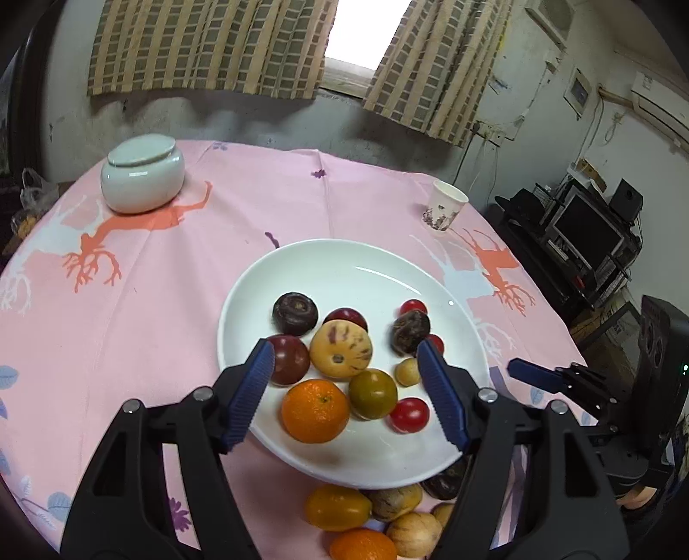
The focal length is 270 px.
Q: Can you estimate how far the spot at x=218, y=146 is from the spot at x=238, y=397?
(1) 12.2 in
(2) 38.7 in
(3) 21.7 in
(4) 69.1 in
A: (3) 21.7 in
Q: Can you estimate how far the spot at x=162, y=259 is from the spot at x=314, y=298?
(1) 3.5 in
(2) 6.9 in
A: (2) 6.9 in
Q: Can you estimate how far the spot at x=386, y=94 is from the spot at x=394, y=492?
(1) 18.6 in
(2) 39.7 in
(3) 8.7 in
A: (2) 39.7 in
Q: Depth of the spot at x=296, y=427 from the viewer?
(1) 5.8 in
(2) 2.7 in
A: (1) 5.8 in
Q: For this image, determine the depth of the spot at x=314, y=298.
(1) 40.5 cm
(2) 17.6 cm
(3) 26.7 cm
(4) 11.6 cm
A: (3) 26.7 cm
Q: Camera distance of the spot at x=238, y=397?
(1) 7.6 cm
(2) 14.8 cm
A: (1) 7.6 cm
